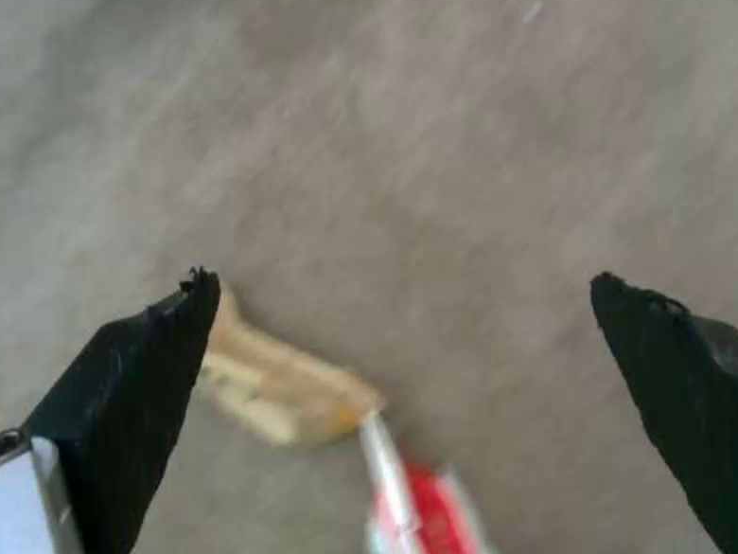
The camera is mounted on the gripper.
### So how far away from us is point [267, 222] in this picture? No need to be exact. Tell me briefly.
0.46 m.

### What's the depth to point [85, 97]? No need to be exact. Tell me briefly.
Its depth is about 0.56 m.

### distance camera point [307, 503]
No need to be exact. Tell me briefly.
I'd say 0.39 m.

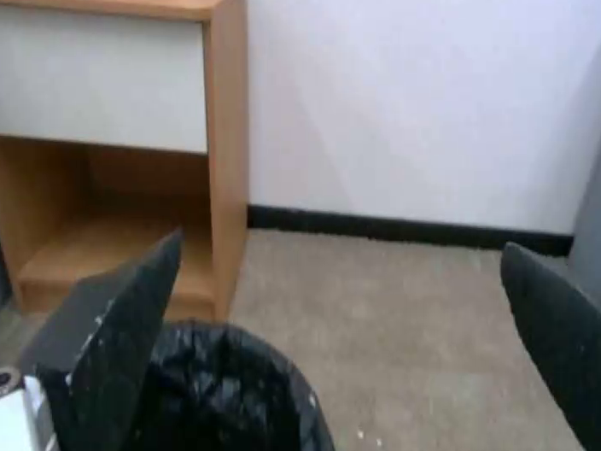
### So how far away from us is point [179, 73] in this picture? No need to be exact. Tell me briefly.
0.62 m.

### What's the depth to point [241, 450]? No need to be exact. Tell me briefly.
Its depth is about 0.41 m.

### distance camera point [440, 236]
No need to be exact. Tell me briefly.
I'd say 1.06 m.

